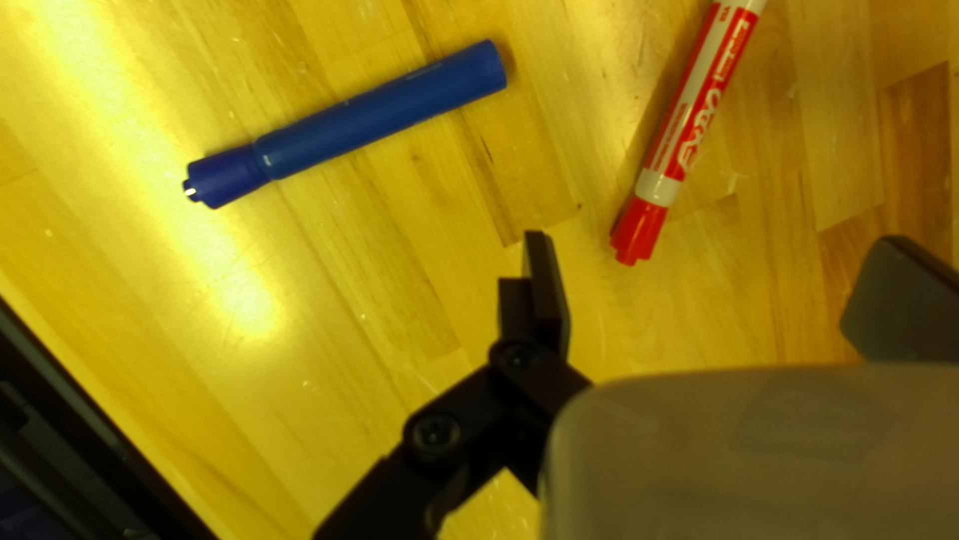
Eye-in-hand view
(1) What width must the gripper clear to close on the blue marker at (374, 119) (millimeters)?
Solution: 16 mm
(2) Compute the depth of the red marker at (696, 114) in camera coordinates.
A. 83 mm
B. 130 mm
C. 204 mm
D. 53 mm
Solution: C
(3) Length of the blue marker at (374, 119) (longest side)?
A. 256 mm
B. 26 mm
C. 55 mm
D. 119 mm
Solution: D
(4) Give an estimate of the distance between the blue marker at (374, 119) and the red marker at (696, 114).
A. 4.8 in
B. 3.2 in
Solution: A
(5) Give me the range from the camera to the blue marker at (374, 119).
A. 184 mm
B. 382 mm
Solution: A
